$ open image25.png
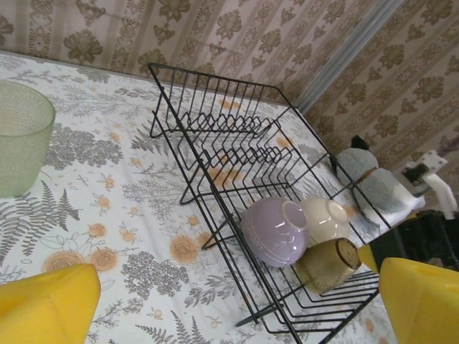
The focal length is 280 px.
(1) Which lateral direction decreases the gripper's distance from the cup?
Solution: Right
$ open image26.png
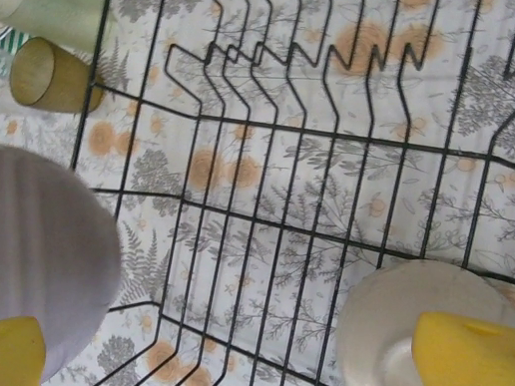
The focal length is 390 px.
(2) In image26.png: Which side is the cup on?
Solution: Left
